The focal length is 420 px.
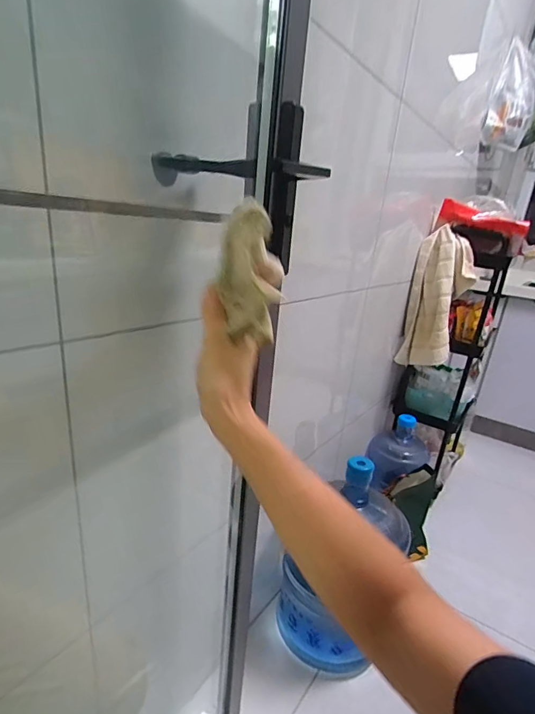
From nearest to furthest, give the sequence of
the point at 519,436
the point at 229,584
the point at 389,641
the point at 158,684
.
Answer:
the point at 389,641 < the point at 229,584 < the point at 158,684 < the point at 519,436

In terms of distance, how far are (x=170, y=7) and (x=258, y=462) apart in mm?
455

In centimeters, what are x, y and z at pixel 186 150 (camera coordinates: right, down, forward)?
(-8.9, -22.7, 48.4)

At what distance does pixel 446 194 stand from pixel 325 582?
4.322ft

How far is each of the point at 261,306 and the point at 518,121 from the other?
1724 mm

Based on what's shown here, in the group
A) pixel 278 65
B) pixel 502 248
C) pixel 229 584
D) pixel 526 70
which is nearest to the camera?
pixel 278 65

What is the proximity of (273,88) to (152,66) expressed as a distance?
0.423 feet

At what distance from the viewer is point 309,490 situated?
33.2 centimetres

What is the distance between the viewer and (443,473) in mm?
1476

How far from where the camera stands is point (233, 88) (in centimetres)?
46.2

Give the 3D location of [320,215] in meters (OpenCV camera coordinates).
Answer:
(0.194, -0.502, 1.534)

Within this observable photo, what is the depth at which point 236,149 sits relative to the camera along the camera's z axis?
1.576ft

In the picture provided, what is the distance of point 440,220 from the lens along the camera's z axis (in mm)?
1306

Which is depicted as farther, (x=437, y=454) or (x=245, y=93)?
(x=437, y=454)

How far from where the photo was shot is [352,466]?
842mm

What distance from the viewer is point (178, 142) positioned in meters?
0.482

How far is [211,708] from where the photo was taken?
0.737m

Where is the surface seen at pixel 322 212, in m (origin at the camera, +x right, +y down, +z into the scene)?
(0.199, -0.509, 1.528)

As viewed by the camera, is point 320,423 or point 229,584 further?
point 320,423

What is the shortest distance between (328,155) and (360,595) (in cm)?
140.5

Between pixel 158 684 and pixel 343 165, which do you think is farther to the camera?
pixel 343 165

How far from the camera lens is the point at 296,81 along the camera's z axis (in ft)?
1.504

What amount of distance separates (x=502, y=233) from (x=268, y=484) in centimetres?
117.1
